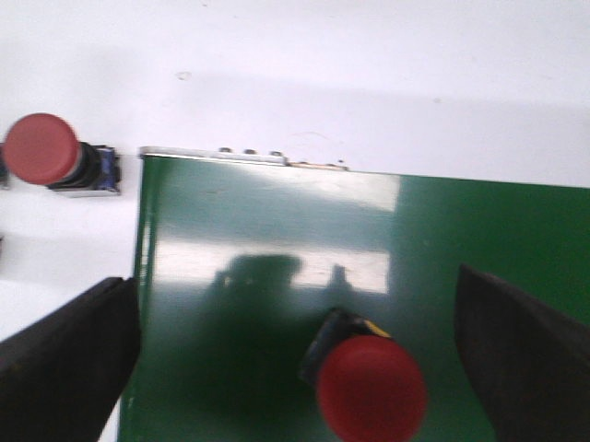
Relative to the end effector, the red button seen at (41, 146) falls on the left.
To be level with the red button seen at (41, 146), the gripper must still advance 13.4 centimetres.
